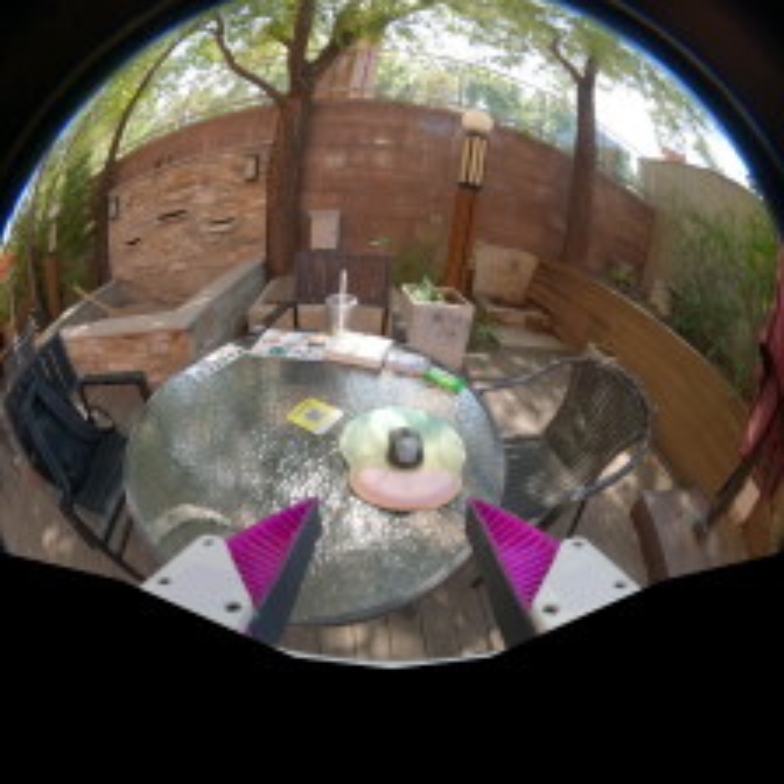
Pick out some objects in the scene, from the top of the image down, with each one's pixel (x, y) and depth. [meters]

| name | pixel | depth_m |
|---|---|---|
| lamp post | [474, 162] | 1.799 |
| black chair | [316, 274] | 1.391 |
| clear plastic cup | [341, 309] | 0.819 |
| white planter | [439, 330] | 2.049 |
| white book | [351, 348] | 0.777 |
| green bottle | [435, 376] | 0.731 |
| yellow card | [313, 414] | 0.596 |
| round mouse pad | [362, 442] | 0.541 |
| black computer mouse | [404, 446] | 0.498 |
| black chair | [551, 474] | 0.982 |

